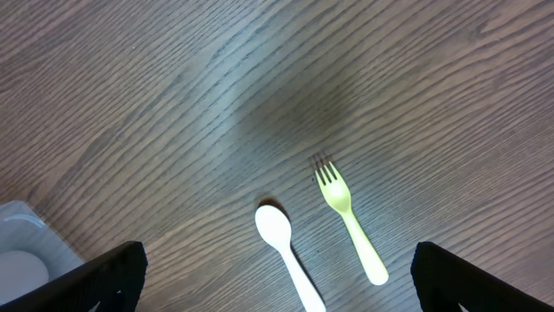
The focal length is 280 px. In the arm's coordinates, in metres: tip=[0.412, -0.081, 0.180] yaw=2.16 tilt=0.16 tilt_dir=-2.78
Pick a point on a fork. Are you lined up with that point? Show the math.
Fork: pixel (335, 191)
Spot straight below the gripper: (269, 139)
Gap right in the picture ≈ 0.066 m
Gap up in the picture ≈ -0.051 m
Picture right, in the arm's axes = (cos(yaw), sin(yaw)) = (cos(2.16), sin(2.16)) = (-0.556, 0.831)
Picture up, in the arm's axes = (-sin(yaw), cos(yaw)) = (-0.831, -0.556)
Move = gap right · picture right + gap up · picture up = 0.066 · (-0.556, 0.831) + (-0.051) · (-0.831, -0.556) = (0.006, 0.083) m
Target = tip + move = (0.412, -0.081) + (0.006, 0.083) = (0.418, 0.002) m
Length of the move = √(0.006² + 0.083²) = 0.083 m
Lined up (within 0.02 m)? 0.083 ≥ 0.02, so no
